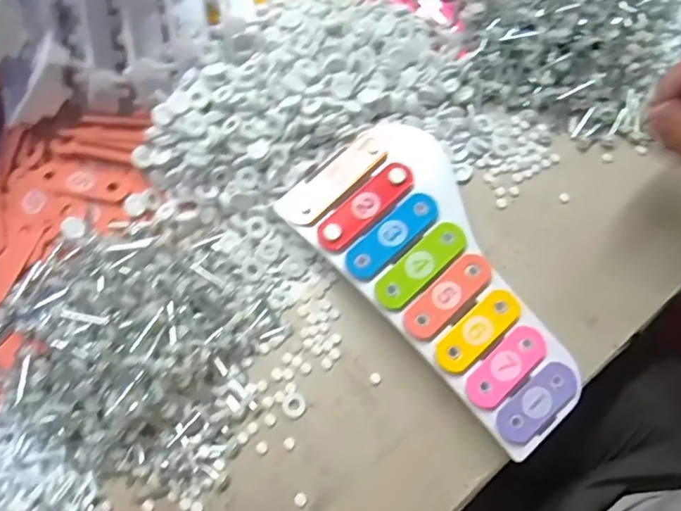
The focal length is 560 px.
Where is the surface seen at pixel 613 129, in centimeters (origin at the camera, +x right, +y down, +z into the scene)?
(21.3, -9.8, 44.0)

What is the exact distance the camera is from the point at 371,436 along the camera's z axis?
37.2cm

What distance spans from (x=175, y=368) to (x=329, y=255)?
0.123 metres

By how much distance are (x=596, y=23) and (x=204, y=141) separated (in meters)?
0.299

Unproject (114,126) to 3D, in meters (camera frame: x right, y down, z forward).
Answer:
(-0.165, -0.094, 0.410)

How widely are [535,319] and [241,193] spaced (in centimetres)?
21.5

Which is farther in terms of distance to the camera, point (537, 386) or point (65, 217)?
point (65, 217)

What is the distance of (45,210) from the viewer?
39.9cm

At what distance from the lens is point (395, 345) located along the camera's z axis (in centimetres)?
39.1

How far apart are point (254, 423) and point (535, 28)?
1.155 ft

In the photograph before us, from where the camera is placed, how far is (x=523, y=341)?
1.153ft

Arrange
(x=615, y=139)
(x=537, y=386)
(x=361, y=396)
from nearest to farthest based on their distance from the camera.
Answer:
1. (x=537, y=386)
2. (x=361, y=396)
3. (x=615, y=139)

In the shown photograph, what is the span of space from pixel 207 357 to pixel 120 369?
5.4cm

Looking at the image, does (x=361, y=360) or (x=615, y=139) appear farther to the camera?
(x=615, y=139)

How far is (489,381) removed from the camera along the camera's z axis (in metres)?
0.347

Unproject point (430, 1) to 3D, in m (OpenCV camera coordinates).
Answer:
(0.073, -0.206, 0.456)

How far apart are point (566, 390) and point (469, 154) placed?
0.186m

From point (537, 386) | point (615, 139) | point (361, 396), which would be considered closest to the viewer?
point (537, 386)

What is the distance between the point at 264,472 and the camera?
1.202 ft

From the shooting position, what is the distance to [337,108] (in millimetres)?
402

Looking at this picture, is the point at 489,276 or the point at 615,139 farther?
the point at 615,139

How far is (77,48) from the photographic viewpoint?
400mm

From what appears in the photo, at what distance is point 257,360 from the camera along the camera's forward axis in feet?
1.279
